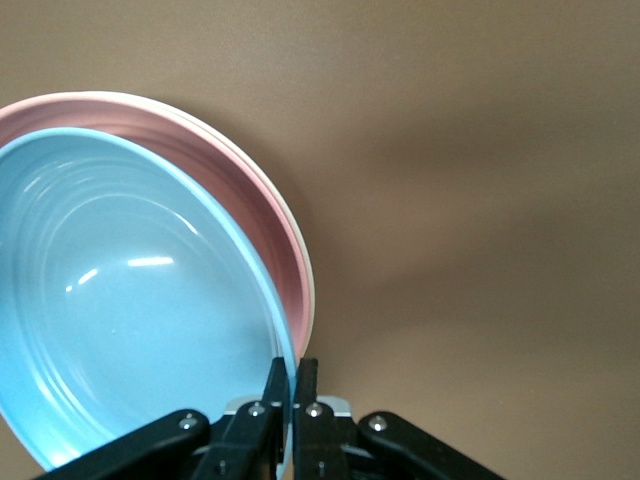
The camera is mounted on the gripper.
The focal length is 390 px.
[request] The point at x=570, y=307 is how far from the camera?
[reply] It's 206 millimetres away.
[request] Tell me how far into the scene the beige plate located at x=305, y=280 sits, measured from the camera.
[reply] The depth is 194 millimetres.
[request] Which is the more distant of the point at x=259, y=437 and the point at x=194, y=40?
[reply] Farther: the point at x=194, y=40
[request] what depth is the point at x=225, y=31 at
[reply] Approximately 181 millimetres.
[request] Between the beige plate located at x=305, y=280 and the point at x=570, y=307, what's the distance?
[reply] Close to 143 millimetres.
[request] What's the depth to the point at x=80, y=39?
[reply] I'd say 188 millimetres.
